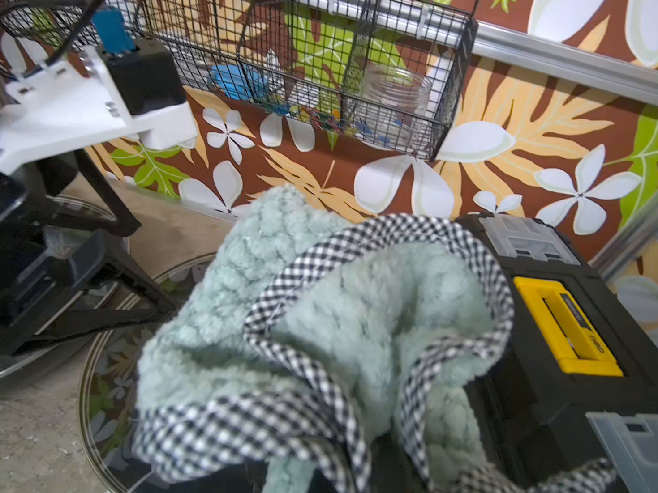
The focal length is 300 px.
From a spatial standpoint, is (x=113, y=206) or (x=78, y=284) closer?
(x=78, y=284)

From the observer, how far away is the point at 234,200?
672 mm

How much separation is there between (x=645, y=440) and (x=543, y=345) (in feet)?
0.320

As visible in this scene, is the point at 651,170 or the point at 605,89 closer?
the point at 605,89

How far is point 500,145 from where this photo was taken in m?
0.450

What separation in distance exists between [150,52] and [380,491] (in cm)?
20.1

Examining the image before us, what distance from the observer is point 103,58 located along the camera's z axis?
0.516 feet

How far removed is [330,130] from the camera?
369 mm

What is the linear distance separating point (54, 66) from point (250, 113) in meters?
0.390

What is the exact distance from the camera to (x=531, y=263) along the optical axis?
38.4 cm

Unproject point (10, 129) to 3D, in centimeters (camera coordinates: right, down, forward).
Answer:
(-14.9, -5.1, 15.7)

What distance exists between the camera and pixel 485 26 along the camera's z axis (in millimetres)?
361

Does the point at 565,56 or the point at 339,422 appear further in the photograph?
the point at 565,56

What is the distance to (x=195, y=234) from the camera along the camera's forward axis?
0.608 metres

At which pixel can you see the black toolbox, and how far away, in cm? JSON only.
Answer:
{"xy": [553, 405], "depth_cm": 25.4}

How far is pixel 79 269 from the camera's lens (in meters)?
0.152

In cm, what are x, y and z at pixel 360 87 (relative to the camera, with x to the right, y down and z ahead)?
(4.0, -17.5, 36.0)

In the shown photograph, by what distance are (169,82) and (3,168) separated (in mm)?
82

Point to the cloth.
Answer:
(344, 312)
